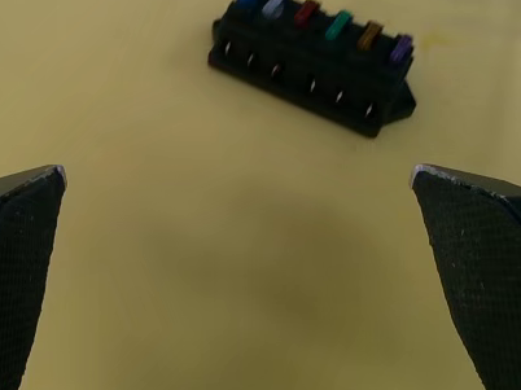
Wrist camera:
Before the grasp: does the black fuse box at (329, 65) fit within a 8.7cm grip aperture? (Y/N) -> Y
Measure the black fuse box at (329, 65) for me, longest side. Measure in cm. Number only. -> 10.4
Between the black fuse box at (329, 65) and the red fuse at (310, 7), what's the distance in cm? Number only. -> 3.2
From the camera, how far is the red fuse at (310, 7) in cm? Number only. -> 24.8
